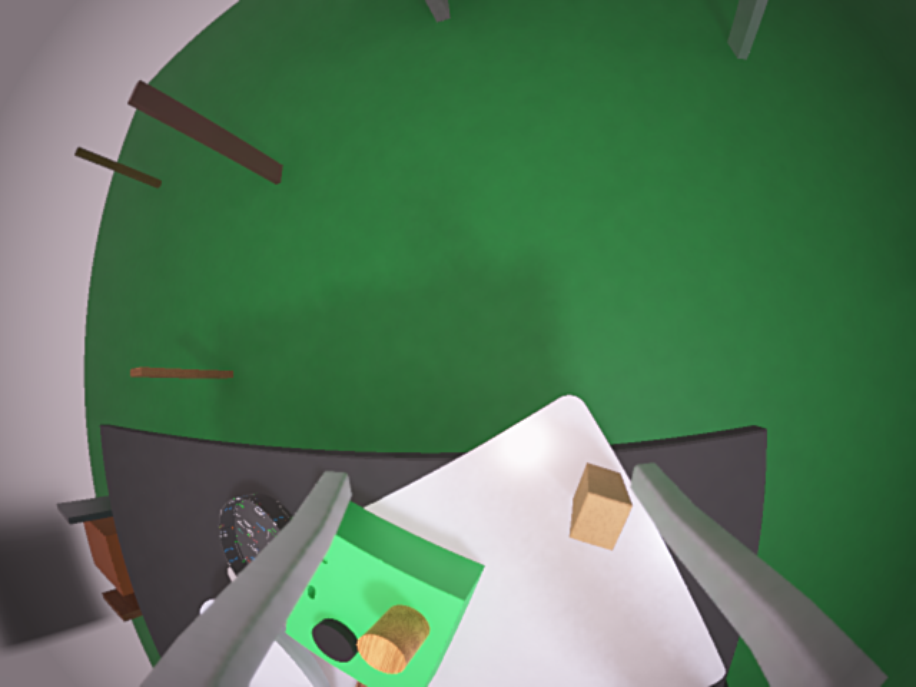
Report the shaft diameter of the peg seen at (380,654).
approx. 40 mm

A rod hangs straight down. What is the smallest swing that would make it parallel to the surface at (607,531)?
approx. 90°

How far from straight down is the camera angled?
approx. 19°

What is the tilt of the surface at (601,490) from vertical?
approx. 1°

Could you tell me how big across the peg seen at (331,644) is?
approx. 47 mm

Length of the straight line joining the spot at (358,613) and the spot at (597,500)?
approx. 231 mm

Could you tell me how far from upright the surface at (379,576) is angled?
approx. 90°

